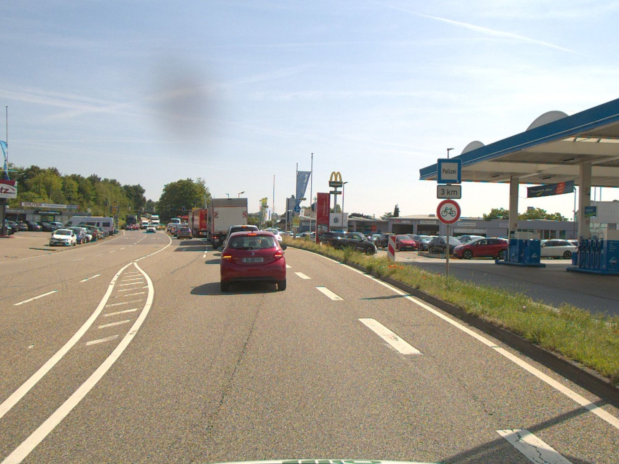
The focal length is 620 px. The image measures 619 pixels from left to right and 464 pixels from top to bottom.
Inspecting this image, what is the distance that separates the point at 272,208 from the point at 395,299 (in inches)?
2560

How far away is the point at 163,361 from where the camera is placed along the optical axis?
7.36 metres

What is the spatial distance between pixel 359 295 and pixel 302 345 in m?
6.38

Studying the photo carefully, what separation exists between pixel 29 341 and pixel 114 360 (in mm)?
2230

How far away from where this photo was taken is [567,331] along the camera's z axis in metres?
7.43

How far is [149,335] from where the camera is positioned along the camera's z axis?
9.18m

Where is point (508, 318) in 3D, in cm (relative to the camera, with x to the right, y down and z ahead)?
(285, 118, 898)

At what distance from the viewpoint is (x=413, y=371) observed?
6701 millimetres

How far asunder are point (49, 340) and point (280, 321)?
359 cm

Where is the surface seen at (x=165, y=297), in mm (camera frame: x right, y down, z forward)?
(-3378, 1472, 14538)

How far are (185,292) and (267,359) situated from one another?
29.2 ft

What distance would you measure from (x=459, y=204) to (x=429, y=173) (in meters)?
24.2

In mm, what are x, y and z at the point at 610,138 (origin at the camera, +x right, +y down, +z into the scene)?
(10720, -3190, 22449)

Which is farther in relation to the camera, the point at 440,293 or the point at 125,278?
the point at 125,278

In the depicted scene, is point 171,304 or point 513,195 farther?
point 513,195

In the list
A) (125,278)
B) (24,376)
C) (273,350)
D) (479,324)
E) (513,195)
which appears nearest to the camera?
(24,376)

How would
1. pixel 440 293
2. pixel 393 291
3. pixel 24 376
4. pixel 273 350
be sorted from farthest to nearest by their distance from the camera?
pixel 393 291
pixel 440 293
pixel 273 350
pixel 24 376

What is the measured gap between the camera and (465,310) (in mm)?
10663

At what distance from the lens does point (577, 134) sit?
2209cm

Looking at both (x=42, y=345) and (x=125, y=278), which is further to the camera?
(x=125, y=278)

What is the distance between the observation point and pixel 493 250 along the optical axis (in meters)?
47.6

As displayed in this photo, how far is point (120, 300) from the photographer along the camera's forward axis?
46.2ft

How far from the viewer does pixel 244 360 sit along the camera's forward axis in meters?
7.31
